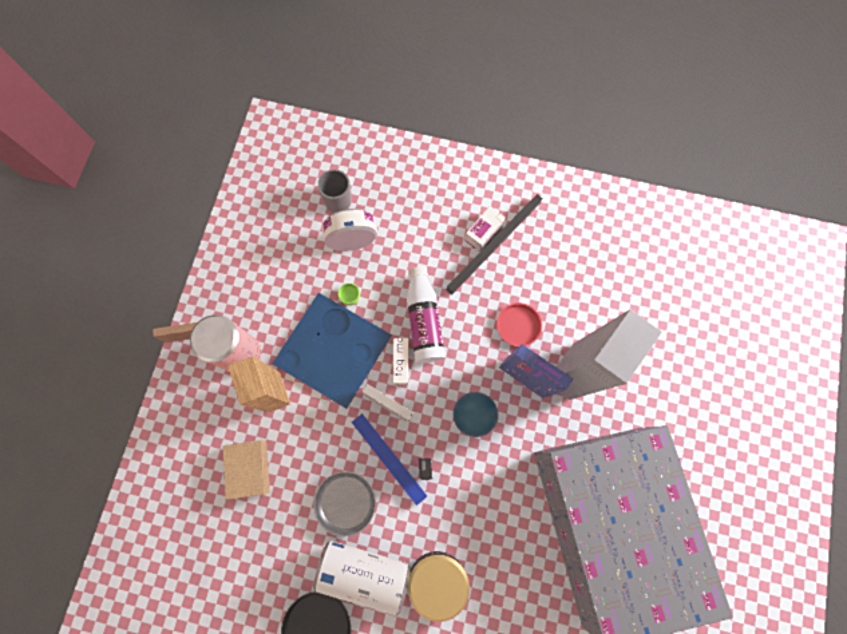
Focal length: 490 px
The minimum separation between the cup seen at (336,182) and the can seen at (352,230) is 1.4 inches.
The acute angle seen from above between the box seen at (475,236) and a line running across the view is 51 deg.
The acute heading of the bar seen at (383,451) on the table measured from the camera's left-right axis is 50 deg.
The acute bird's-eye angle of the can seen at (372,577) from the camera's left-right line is 15 deg.
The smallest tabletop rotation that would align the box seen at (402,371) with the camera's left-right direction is 90 deg.
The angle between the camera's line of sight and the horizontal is 75 deg.
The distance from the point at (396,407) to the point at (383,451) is 3.2 inches.
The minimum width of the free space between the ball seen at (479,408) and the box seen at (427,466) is 2.4 inches.
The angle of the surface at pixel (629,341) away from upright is 90 deg.
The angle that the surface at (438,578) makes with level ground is 0 deg.
